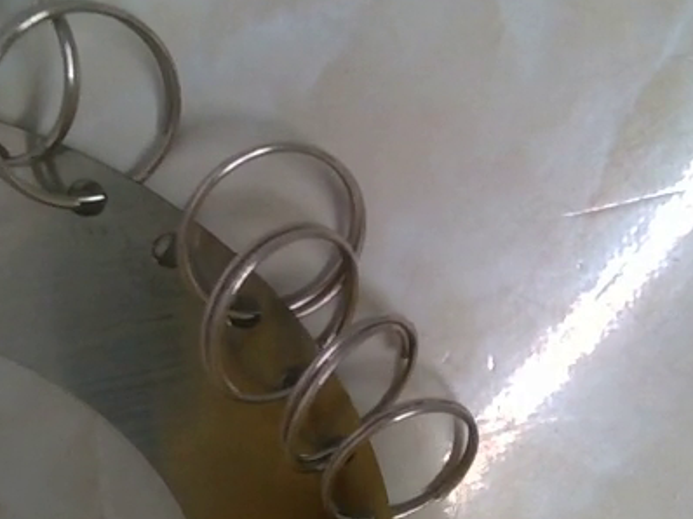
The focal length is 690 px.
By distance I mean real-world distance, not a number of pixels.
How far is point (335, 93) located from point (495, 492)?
61 mm

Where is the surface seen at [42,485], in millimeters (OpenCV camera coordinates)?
(-41, 31, 91)

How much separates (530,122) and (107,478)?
0.07 meters

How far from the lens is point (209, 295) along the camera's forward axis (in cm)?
8.5

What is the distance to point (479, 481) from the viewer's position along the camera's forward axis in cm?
9.8

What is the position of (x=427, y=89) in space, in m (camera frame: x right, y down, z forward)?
(0.010, -0.021, 0.088)

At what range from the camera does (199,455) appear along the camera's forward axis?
0.294ft

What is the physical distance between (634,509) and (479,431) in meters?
0.03

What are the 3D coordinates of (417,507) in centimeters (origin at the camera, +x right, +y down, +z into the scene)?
(1.0, 3.6, 9.8)

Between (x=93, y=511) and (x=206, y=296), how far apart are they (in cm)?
3.6

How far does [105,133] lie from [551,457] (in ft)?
0.25

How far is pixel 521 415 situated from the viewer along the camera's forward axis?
0.10 m

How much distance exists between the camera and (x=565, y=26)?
8.8 centimetres

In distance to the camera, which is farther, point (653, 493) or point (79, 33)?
point (653, 493)

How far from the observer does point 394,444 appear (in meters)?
0.10

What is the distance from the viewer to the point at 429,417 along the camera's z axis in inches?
3.76

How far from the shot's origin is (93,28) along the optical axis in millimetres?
82

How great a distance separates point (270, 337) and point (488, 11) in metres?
0.05

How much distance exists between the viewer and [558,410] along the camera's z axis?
0.10 metres
